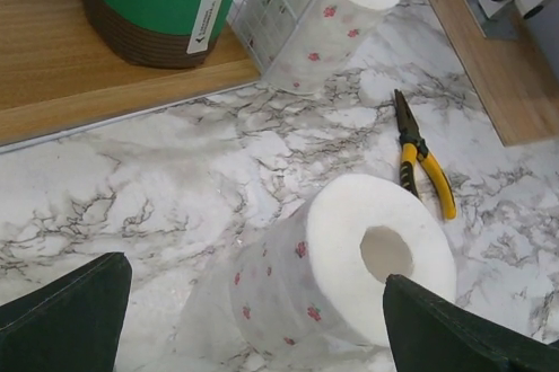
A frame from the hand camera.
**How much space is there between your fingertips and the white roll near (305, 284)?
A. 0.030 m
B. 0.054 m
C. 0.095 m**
C.

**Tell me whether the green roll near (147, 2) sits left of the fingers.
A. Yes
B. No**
A.

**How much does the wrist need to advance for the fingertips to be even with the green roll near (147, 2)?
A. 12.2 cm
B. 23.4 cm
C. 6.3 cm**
B.

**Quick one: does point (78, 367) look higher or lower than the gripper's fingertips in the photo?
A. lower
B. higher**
A.

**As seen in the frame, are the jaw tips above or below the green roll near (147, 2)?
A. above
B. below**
B.

